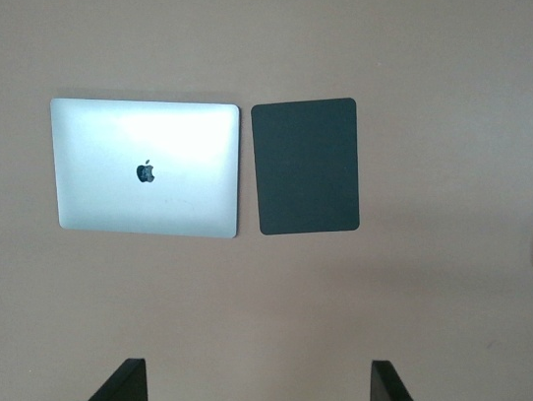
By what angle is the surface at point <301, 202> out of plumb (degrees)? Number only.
90
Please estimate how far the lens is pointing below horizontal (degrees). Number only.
82
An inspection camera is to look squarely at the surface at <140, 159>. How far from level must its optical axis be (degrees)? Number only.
89
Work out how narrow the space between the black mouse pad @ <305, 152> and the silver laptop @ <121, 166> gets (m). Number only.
0.02
